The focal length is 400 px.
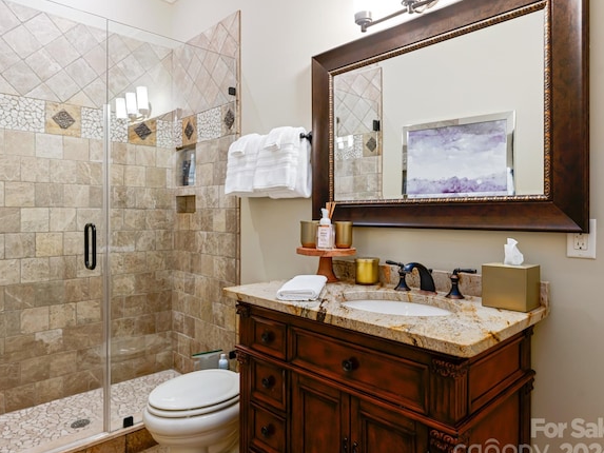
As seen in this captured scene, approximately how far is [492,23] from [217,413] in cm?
190

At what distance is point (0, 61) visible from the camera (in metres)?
2.46

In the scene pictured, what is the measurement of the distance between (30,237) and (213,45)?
1.76m

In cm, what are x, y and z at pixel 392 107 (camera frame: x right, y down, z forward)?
(39, -51, 171)

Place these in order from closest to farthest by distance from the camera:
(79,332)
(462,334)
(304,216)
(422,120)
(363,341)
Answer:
(462,334) → (363,341) → (422,120) → (304,216) → (79,332)

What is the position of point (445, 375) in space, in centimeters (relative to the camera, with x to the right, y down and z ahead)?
(36, 37, 100)

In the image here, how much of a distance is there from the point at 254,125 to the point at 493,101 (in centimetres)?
143

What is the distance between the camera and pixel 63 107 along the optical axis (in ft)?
8.73

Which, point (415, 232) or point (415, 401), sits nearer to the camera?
point (415, 401)

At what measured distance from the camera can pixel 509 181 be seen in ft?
4.51

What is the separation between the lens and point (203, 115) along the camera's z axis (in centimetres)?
282

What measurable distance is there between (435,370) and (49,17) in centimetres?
310

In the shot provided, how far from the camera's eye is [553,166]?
1.27m

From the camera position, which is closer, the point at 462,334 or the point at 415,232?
the point at 462,334

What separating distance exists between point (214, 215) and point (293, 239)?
0.77 metres

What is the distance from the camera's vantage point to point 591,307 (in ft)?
4.02

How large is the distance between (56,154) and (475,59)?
8.33 ft

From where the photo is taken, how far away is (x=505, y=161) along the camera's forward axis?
1385 millimetres

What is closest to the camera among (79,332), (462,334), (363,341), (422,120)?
(462,334)

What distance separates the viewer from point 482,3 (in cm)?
141

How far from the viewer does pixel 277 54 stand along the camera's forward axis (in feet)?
7.49

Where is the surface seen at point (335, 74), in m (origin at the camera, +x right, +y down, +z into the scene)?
(0.16, -0.73, 1.91)

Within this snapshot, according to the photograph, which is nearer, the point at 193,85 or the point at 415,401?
the point at 415,401
